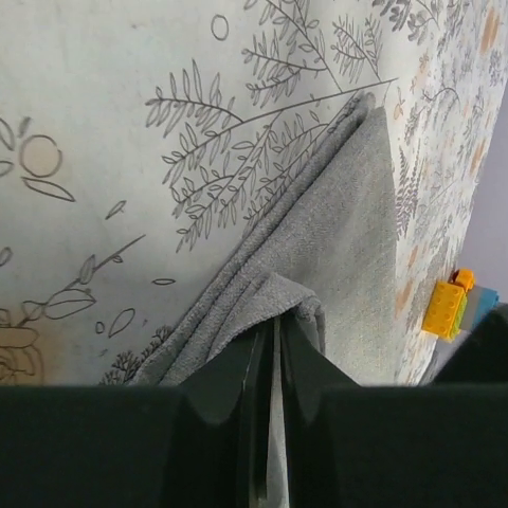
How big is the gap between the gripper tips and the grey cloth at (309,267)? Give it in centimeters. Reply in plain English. About 4.0 centimetres straight-line.
